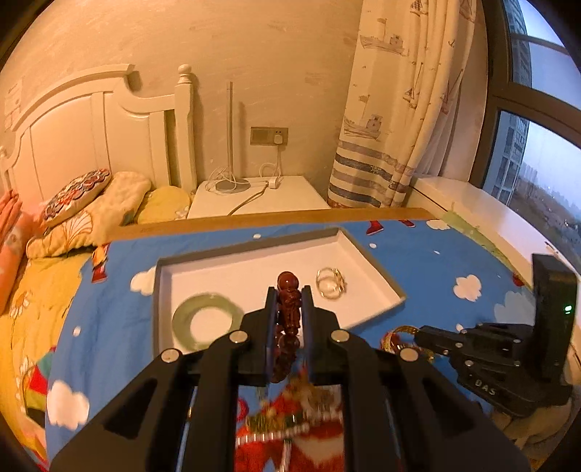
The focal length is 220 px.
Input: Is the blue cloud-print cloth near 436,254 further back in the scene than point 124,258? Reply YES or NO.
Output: YES.
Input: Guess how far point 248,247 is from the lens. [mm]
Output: It's roughly 322mm from the lens.
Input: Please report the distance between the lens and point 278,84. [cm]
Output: 83.5cm or so.
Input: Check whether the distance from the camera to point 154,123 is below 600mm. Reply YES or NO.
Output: NO.
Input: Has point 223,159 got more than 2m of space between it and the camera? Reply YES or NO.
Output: NO.
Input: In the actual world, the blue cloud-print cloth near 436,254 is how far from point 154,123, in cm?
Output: ~109.1cm
